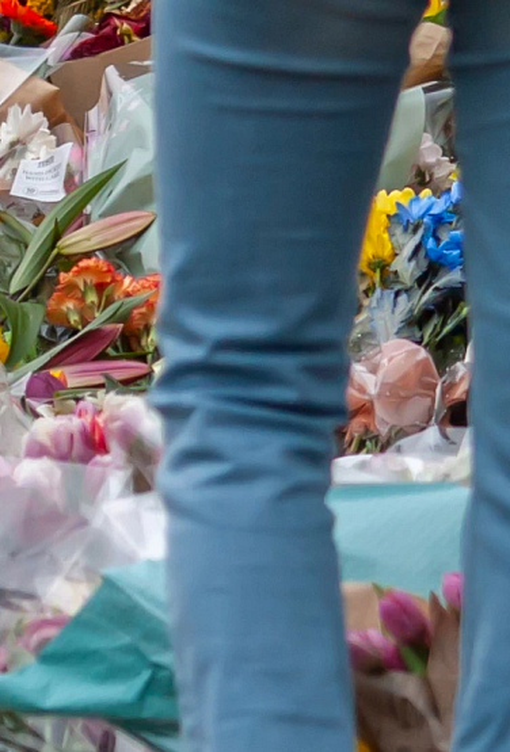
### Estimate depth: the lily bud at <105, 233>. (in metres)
1.853 m.

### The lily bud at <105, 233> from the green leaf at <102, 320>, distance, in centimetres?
15.1 cm.

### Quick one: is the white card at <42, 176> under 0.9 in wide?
No.

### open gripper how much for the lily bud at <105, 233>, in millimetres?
29 mm.

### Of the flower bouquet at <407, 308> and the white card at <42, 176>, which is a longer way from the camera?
The white card.

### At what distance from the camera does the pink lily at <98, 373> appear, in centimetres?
167.9 cm.

